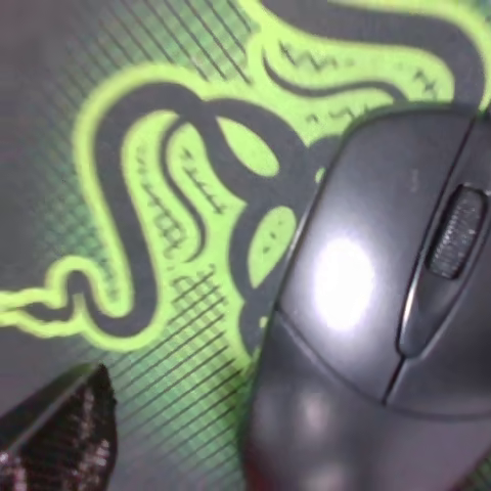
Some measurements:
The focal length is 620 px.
What's the spacing between the jaw tips and the mouse?
Answer:
3.4 centimeters
